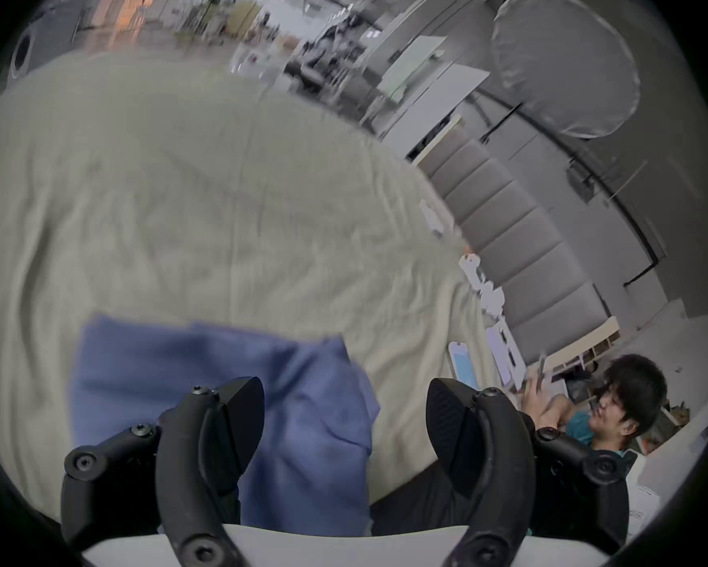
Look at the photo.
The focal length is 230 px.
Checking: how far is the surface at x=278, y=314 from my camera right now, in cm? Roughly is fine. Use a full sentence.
The z-distance from the camera to the surface at x=278, y=314 is 22 centimetres.
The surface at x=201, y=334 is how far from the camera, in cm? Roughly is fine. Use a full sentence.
Measured from the camera, the surface at x=201, y=334 is 15 centimetres away.
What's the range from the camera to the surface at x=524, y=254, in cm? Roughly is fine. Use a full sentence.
The distance from the camera to the surface at x=524, y=254 is 68 centimetres.
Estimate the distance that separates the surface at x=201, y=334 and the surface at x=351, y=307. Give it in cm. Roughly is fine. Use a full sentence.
Taking depth into account, the surface at x=201, y=334 and the surface at x=351, y=307 are 18 centimetres apart.
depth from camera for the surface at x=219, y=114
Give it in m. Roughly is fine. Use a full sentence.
Along the camera's viewing axis, the surface at x=219, y=114 is 0.32 metres out.
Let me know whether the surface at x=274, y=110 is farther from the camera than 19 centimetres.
Yes.
